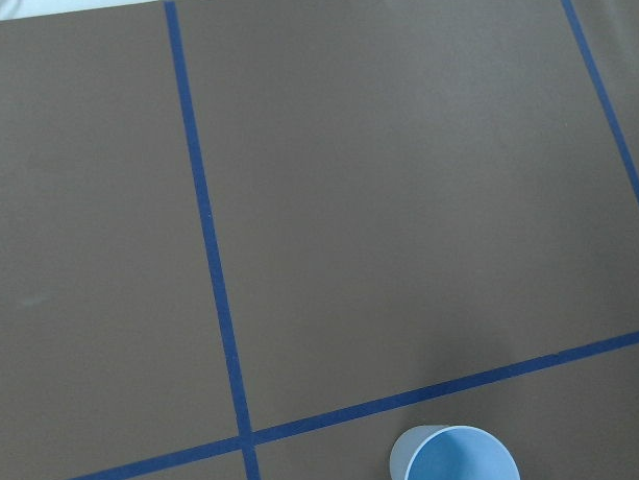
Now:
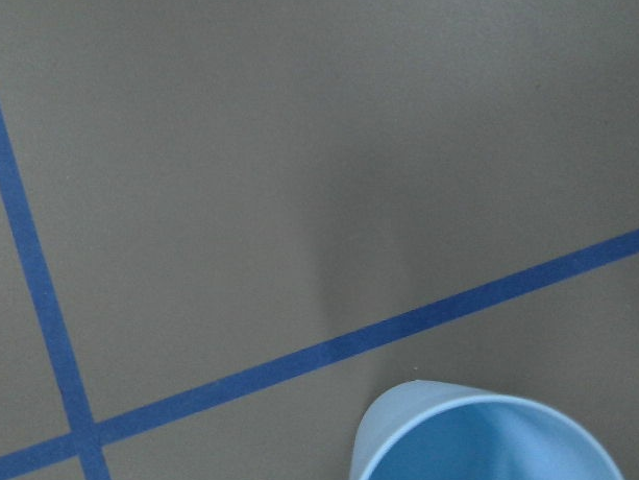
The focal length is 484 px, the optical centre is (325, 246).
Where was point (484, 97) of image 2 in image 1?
[469, 277]
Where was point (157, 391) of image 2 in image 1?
[287, 417]
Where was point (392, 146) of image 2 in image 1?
[421, 298]
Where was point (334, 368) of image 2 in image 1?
[381, 415]
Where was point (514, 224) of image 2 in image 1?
[480, 347]
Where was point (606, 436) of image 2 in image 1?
[521, 467]
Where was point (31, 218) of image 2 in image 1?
[229, 315]
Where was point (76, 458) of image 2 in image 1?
[240, 451]
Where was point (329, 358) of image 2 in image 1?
[380, 409]
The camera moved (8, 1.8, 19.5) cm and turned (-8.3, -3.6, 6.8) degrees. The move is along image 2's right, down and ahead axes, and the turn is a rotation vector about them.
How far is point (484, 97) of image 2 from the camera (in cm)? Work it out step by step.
In image 1: (469, 277)
Lens distortion: small
Corrected for the turn = (469, 277) rotated by (8.3, 3.6, -6.8) degrees = (502, 187)
Shift in y = 187 - 97 = 90 px
Pixels from centre = 187 - 246 = -59 px
Depth = (focal length * move down - pixels from centre * move ahead) / shift = (484 * 1.8 - (-59) * 19.5) / 90 = (871.2 - (-1150.5)) / 90 = 2021.7 / 90 = 22.5 cm
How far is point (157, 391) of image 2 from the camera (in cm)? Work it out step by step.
In image 1: (287, 417)
Lens distortion: small
Corrected for the turn = (287, 417) rotated by (8.3, 3.6, -6.8) degrees = (334, 343)
Shift in x = 334 - 157 = 177 px
Pixels from centre = 334 - 325 = 9 px
Depth = (focal length * move right - pixels from centre * move ahead) / shift = (484 * 8 - 9 * 19.5) / 177 = (3872 - 175.5) / 177 = 3696.5 / 177 = 20.9 cm
